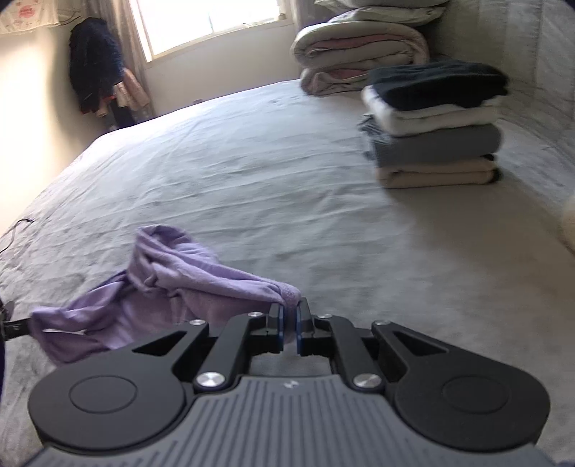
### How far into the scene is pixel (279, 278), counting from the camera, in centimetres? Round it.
27

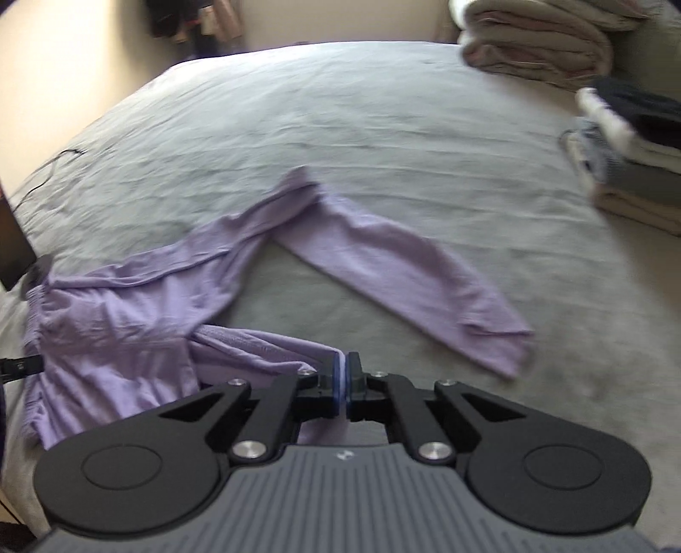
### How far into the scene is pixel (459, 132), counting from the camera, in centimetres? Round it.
41

